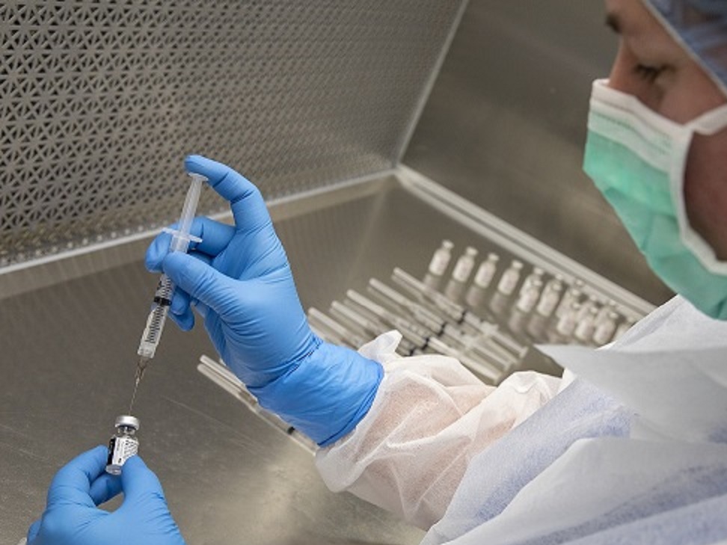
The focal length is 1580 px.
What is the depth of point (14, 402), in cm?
93.4
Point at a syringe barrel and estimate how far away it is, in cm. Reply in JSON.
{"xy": [156, 318], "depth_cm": 91.3}
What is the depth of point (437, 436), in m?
0.939
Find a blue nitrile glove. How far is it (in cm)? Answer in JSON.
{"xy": [264, 314], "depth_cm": 91.5}
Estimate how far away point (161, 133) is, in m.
1.117
